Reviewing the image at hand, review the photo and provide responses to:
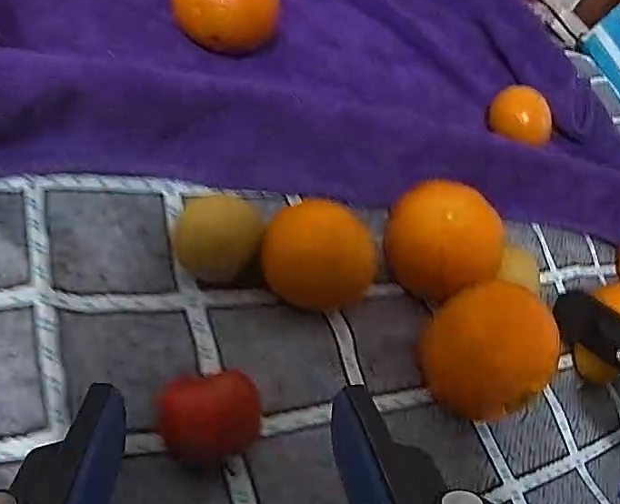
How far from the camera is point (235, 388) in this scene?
120 millimetres

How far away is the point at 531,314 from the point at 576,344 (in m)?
0.071

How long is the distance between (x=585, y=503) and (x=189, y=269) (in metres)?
0.155

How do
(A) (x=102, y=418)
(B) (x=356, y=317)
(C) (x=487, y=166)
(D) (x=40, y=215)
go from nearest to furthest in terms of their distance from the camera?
(A) (x=102, y=418) → (D) (x=40, y=215) → (B) (x=356, y=317) → (C) (x=487, y=166)

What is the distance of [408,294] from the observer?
186mm

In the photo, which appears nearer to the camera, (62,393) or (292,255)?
(62,393)

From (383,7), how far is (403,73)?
55mm

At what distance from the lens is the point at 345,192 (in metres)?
0.188

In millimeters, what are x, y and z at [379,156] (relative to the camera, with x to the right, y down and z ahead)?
(23, -31, 181)

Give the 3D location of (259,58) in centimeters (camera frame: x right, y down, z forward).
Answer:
(-1.9, -7.8, 21.7)

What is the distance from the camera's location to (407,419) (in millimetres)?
157

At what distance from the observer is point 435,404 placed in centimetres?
16.5

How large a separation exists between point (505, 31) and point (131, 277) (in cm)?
30.3

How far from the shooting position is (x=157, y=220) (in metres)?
0.158

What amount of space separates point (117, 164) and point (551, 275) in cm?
18.7

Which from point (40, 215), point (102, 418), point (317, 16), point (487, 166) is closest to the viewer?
point (102, 418)

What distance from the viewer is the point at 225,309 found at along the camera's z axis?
15.2cm

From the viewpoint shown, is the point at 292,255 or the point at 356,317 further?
the point at 356,317

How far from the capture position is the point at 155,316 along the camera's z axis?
0.460 feet

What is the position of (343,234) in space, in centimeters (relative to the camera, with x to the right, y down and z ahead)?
(0.9, -0.5, 15.3)

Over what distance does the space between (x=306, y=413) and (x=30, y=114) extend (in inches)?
4.22

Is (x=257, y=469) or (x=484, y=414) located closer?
(x=257, y=469)

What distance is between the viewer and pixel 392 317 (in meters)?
0.177
